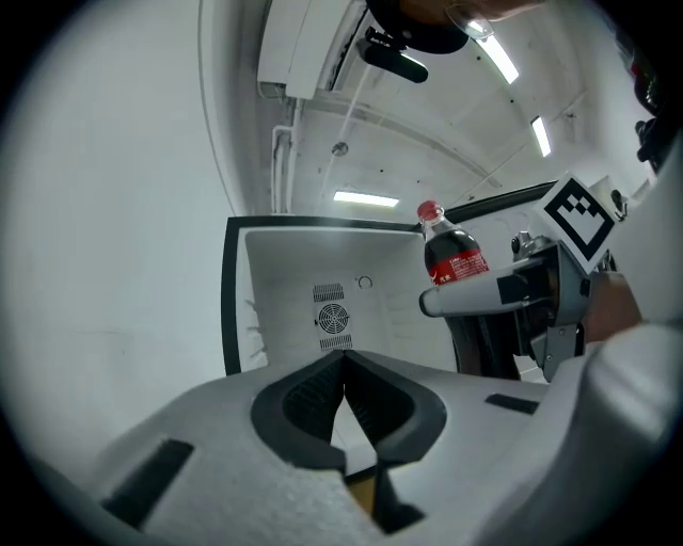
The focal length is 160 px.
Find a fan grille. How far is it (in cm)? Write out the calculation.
Pixel: (333, 319)
Endpoints: (323, 329), (343, 308)
Size in pixels = sqrt((343 - 323)**2 + (329 - 308)**2) = 29 px
Real size ~ 7.9 cm
Distance from the camera = focal length * real size / size in pixels = 160 * 7.9 / 29 = 43.6 cm
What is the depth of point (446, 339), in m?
0.300
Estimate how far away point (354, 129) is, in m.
1.962
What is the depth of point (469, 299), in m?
0.104
